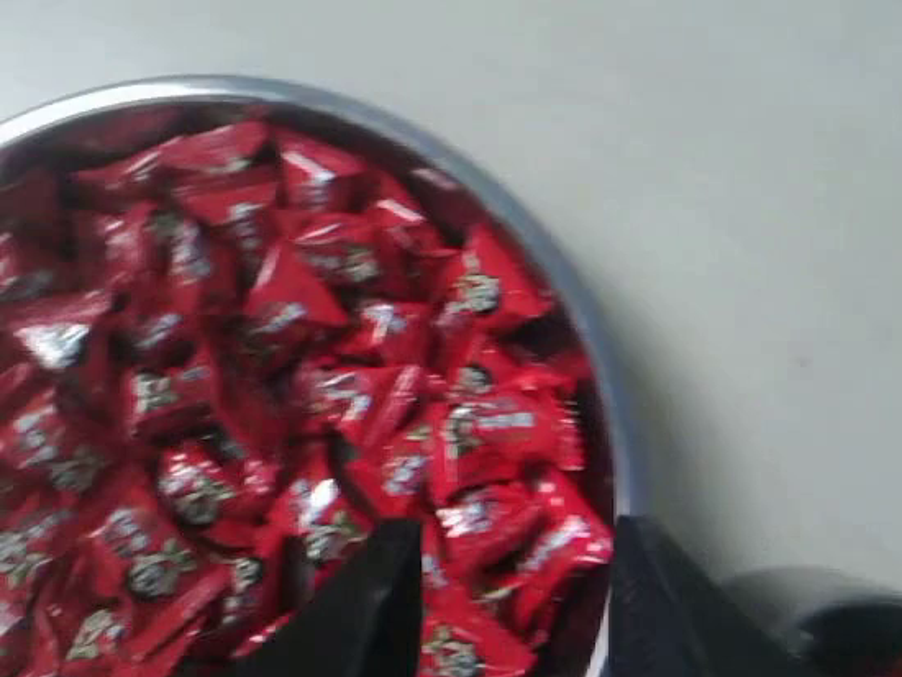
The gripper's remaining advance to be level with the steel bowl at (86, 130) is 142 millimetres.
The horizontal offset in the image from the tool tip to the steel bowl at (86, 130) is 123 millimetres to the left.
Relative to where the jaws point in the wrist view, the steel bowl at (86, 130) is 52 millimetres up.
